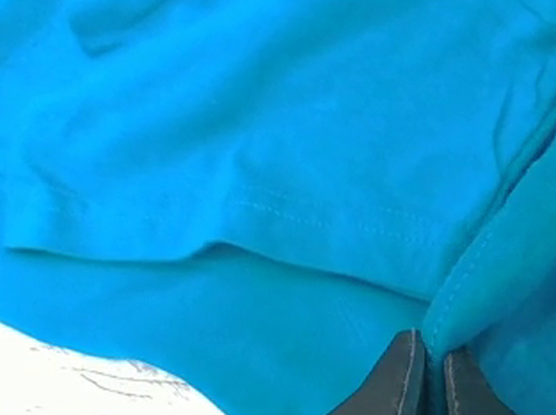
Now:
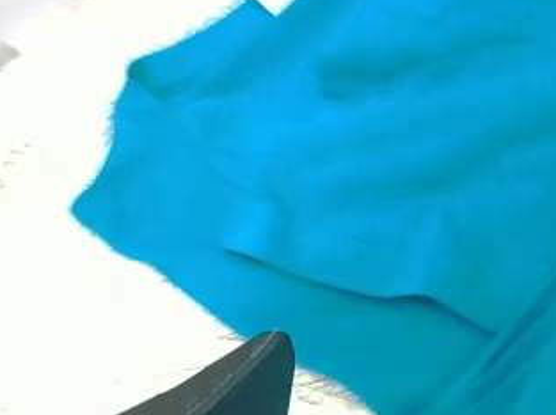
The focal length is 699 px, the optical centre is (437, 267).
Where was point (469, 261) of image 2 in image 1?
[267, 197]
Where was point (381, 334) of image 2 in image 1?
[189, 302]
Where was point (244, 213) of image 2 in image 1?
[19, 204]
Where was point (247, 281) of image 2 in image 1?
[37, 279]
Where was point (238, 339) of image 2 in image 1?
[45, 347]
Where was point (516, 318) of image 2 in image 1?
[328, 248]
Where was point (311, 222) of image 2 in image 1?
[93, 196]
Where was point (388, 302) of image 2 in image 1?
[190, 265]
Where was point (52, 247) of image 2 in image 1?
out of view
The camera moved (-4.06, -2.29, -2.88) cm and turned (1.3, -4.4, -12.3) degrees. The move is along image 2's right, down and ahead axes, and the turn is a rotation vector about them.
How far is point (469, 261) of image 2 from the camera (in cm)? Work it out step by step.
Match in image 1: (267, 197)
Lens distortion: small
Without the rotation = (267, 197) rotated by (-1.3, 4.4, 12.3) degrees = (340, 185)
Disparity in x = 340 - 469 = -129 px
Pixels from centre = 340 - 437 = -97 px
Depth = (focal length * move right - pixels from centre * move ahead) / disparity = (699 * (-4.06) - (-97) * (-2.88)) / (-129) = (-2837.94 - 279.36) / (-129) = -3117.3 / (-129) = 24.2 cm
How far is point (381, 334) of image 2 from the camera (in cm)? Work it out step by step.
Match in image 1: (189, 302)
Lens distortion: small
Without the rotation = (189, 302) rotated by (-1.3, 4.4, 12.3) degrees = (244, 270)
Disparity in x = 244 - 381 = -137 px
Pixels from centre = 244 - 437 = -193 px
Depth = (focal length * move right - pixels from centre * move ahead) / disparity = (699 * (-4.06) - (-193) * (-2.88)) / (-137) = (-2837.94 - 555.84) / (-137) = -3393.78 / (-137) = 24.8 cm
